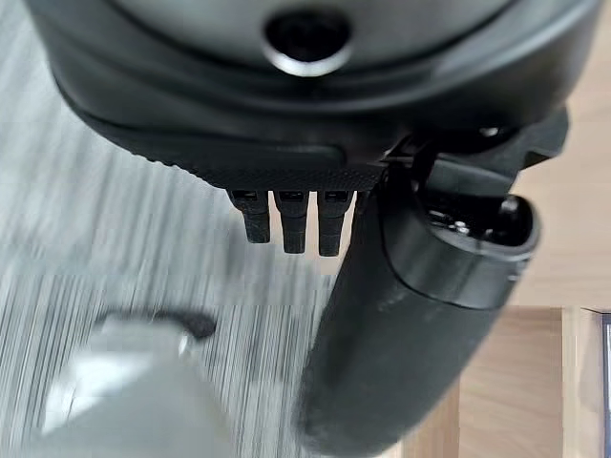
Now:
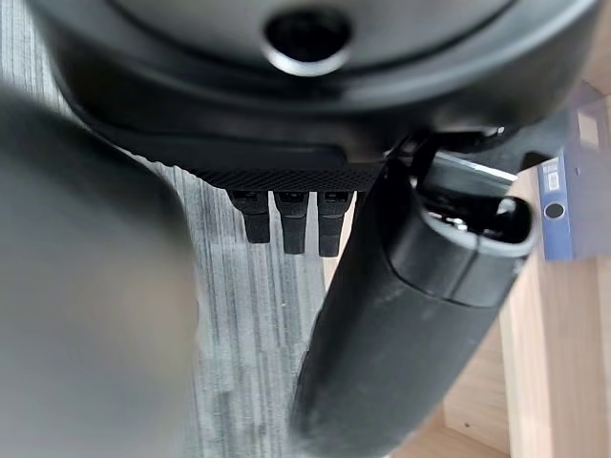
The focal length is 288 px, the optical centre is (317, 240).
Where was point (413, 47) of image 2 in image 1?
on the gripper
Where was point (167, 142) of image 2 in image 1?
on the gripper
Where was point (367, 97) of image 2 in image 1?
moved
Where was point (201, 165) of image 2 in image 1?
on the gripper
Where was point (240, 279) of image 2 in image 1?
[266, 417]
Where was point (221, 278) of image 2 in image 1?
[248, 416]
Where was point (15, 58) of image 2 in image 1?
[108, 189]
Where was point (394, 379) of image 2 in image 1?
moved
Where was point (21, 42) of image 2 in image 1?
[116, 173]
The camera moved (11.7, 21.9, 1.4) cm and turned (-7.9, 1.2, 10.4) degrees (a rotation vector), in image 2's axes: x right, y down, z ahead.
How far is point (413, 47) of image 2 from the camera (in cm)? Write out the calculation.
Match in image 1: it moves with the camera, so can't triangulate
Depth by eye ≈ 4.3 cm
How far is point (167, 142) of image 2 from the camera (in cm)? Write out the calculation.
Match in image 1: it moves with the camera, so can't triangulate
Depth by eye ≈ 6.2 cm
